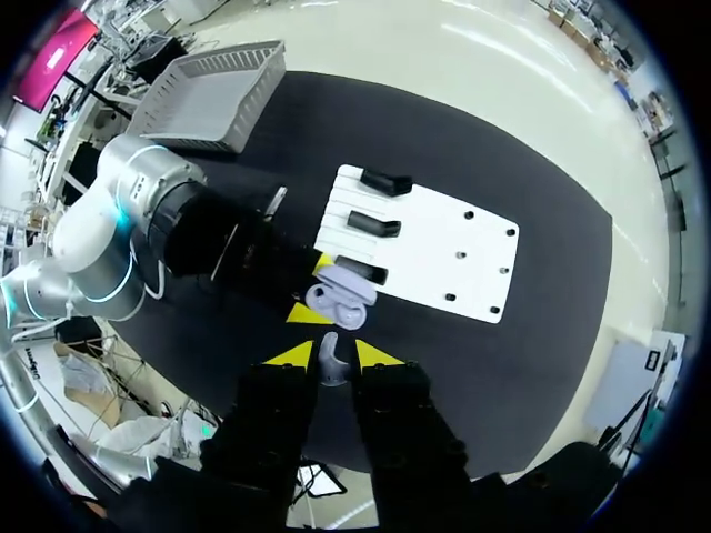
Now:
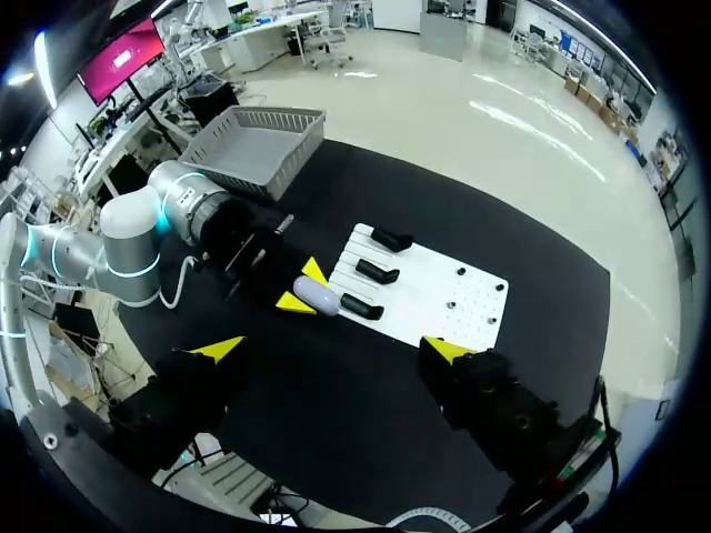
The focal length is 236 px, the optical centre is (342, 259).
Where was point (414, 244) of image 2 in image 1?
[415, 187]
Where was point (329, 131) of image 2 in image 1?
[290, 62]
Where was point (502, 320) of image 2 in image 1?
[514, 269]
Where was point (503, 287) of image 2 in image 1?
[514, 231]
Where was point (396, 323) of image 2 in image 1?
[402, 284]
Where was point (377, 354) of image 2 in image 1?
[384, 319]
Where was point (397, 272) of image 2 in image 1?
[398, 224]
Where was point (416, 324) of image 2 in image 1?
[425, 282]
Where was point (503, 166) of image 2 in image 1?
[486, 88]
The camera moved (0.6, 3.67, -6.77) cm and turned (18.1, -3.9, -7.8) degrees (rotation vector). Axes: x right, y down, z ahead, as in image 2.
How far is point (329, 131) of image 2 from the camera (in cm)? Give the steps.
Same point in image 1: (290, 62)
Lens distortion: too large to triangulate
Depth: about 164.6 cm
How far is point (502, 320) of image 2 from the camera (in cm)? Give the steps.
Same point in image 1: (514, 269)
Lens distortion: too large to triangulate
Depth: about 32.1 cm
